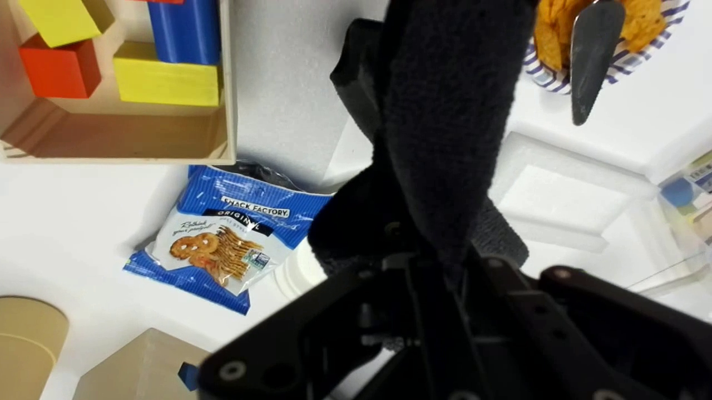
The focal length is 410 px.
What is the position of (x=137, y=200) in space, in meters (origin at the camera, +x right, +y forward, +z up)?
(-0.207, 0.382, 0.000)

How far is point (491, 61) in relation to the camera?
10.1 centimetres

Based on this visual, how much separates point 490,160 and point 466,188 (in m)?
0.010

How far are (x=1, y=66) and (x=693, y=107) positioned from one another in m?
0.612

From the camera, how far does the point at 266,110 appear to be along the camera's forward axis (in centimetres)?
35.4

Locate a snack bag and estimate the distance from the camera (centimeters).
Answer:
[233, 233], 39.8 centimeters

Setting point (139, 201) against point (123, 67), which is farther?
point (139, 201)

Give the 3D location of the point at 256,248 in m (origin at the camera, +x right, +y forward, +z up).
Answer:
(-0.104, 0.417, -0.048)

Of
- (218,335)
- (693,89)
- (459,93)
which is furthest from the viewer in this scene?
(218,335)

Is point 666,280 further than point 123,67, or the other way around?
point 666,280

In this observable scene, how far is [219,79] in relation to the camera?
0.874 feet

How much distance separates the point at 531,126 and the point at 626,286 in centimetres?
41.0

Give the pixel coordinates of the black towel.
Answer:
[444,139]

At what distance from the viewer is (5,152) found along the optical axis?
22.9 cm

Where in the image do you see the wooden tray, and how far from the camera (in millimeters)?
(229, 111), 245 millimeters

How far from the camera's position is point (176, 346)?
521 millimetres

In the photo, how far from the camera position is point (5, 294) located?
1.405 ft

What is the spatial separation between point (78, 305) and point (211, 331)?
0.509 feet

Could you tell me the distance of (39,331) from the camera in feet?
1.387

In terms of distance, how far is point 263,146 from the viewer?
37.6 centimetres
